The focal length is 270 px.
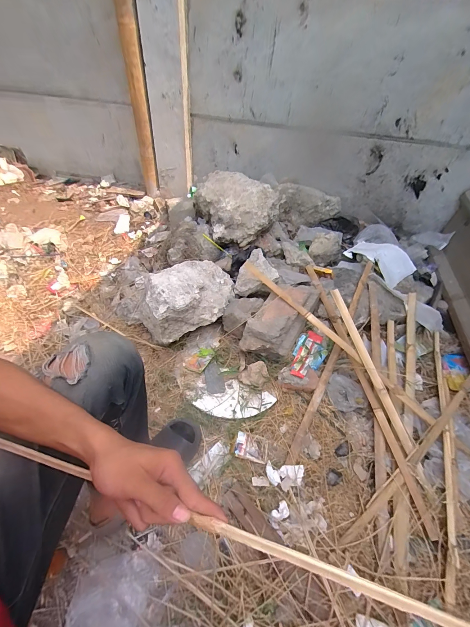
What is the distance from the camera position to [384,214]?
141.8cm

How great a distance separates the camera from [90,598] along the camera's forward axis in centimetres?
51.0

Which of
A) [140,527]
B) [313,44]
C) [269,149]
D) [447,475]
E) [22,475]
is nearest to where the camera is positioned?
[140,527]

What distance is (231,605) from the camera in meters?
0.526

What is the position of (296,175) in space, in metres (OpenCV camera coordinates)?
(0.299, -0.675, 1.401)

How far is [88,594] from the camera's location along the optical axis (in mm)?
513

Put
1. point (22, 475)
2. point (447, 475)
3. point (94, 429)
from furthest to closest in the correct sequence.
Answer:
point (447, 475)
point (22, 475)
point (94, 429)

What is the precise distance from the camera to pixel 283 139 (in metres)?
1.310

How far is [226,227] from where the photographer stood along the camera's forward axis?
115.7 centimetres

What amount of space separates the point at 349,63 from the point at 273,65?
0.931 feet

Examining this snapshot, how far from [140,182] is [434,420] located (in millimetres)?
1727

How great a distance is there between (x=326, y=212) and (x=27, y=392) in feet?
4.690

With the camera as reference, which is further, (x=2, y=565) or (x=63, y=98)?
(x=63, y=98)

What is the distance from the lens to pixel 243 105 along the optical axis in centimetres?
127.2

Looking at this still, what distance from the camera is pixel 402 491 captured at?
2.275 feet

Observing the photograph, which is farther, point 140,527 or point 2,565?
point 2,565

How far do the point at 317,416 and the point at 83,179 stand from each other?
180.4 centimetres

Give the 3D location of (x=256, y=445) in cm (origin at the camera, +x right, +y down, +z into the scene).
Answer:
(5.9, 38.3, 77.1)

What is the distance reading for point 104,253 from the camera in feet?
4.091

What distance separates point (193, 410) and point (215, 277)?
1.592 ft

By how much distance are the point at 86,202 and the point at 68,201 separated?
102 millimetres

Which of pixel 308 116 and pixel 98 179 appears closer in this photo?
pixel 308 116

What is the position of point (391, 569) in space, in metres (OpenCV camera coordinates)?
(0.349, 0.576, 0.597)
